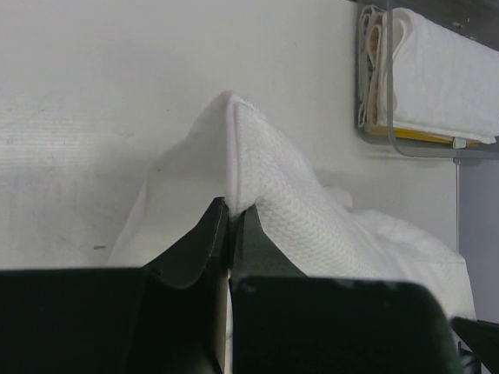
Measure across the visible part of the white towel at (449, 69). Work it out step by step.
Physical size: about 17.6 cm
Opposite edges: (444, 135), (452, 33)
Size in the image = sqrt((452 - 444)^2 + (135 - 33)^2) = 102 px
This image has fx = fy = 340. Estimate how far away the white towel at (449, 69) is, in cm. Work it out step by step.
Distance from the camera = focal length * physical size / size in the image = 340 * 17.6 / 102 = 58.7 cm
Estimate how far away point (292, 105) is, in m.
0.490
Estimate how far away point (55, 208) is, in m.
0.335
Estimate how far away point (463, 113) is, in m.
0.612
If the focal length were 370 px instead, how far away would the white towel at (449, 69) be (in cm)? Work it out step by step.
Distance from the camera = focal length * physical size / size in the image = 370 * 17.6 / 102 = 63.8 cm
